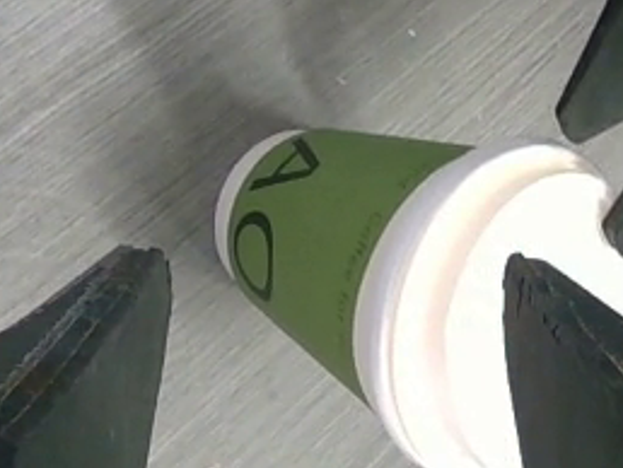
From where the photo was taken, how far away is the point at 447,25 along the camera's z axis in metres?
0.349

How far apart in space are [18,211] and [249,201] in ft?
0.222

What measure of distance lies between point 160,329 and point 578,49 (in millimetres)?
294

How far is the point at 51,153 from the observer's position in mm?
280

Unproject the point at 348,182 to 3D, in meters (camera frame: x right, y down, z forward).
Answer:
(0.010, -0.014, 0.254)

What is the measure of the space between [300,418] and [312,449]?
1.6 cm

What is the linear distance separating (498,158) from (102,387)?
138 mm

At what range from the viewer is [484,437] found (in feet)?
0.733

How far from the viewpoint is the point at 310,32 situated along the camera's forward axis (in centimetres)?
31.6

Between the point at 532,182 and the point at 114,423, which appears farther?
the point at 532,182

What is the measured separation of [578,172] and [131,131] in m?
0.136

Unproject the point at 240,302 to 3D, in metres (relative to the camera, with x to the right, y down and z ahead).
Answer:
(-0.024, 0.023, 0.330)

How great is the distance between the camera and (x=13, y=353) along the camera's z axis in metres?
0.100

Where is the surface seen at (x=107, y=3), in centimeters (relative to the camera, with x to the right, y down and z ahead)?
(-6.0, -6.8, 27.6)

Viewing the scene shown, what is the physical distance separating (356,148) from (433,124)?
0.309ft

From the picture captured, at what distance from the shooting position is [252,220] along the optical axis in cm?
28.8

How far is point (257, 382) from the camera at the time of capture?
1.128 ft

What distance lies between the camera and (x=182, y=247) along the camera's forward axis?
1.025 feet

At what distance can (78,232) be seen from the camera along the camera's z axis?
0.291 meters
